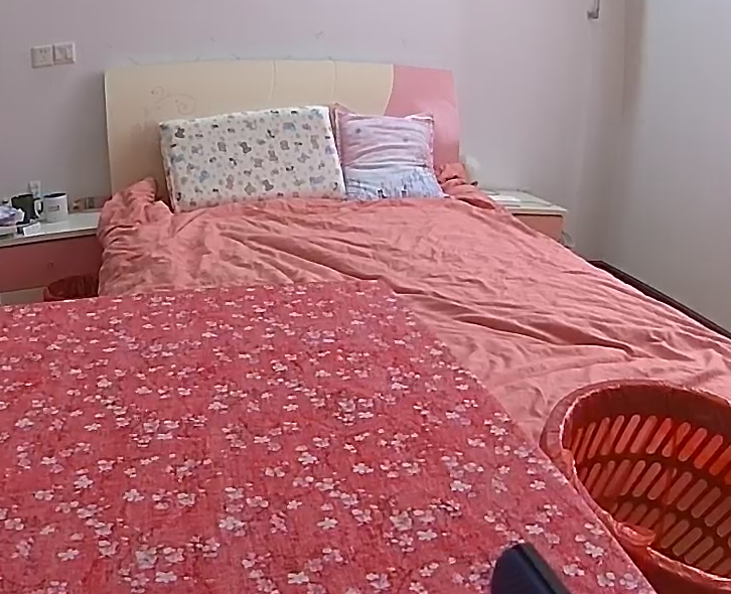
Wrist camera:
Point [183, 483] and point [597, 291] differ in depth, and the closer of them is point [183, 483].
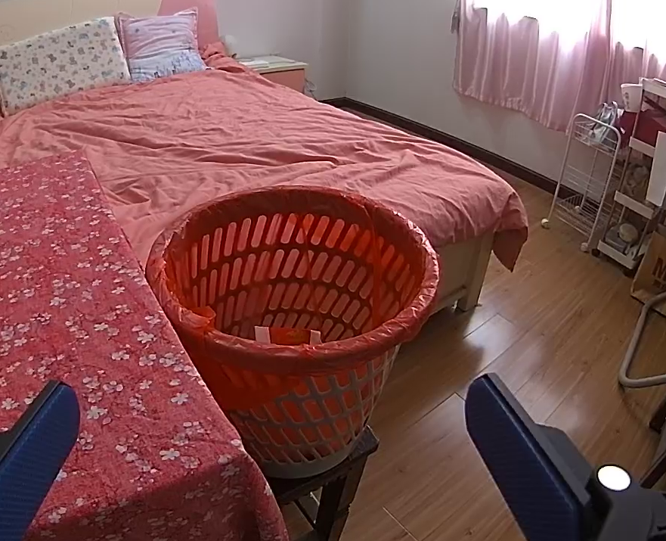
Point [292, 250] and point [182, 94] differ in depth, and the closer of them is point [292, 250].
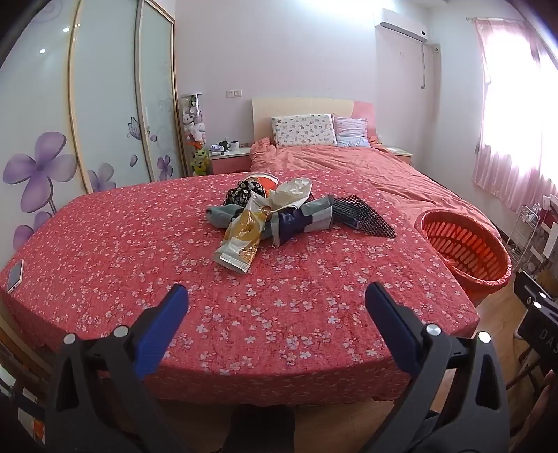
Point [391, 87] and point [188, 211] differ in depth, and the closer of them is point [188, 211].
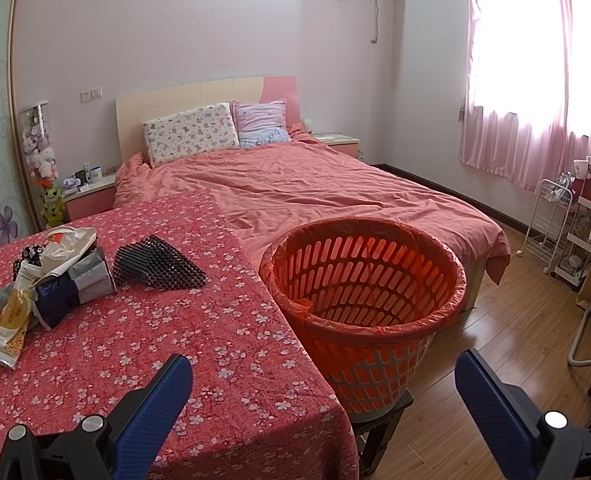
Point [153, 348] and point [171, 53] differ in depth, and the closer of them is point [153, 348].
